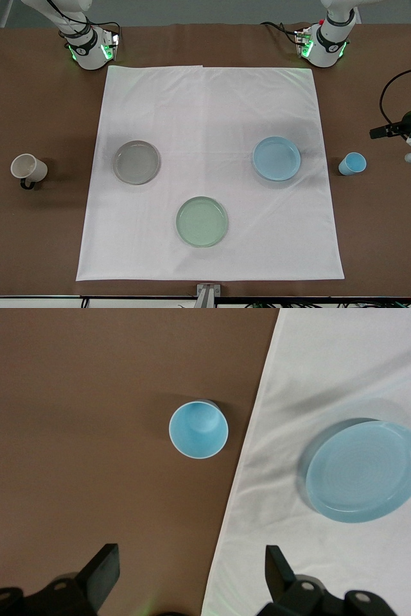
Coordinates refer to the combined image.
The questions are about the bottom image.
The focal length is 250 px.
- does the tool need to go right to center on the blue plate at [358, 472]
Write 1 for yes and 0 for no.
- 1
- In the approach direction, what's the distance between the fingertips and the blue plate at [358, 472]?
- 26.1 centimeters
